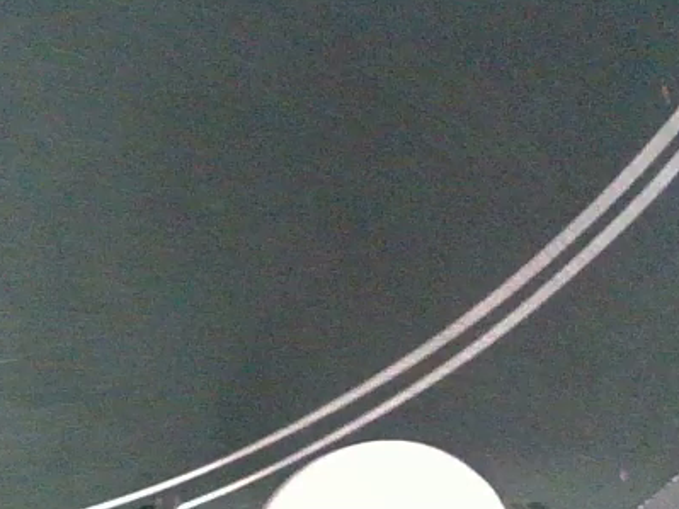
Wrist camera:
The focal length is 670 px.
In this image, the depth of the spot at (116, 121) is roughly 99 millimeters.
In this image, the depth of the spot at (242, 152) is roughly 103 millimeters.
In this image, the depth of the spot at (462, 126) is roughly 108 millimeters.
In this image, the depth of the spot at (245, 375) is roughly 107 millimeters.
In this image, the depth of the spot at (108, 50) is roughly 97 millimeters.
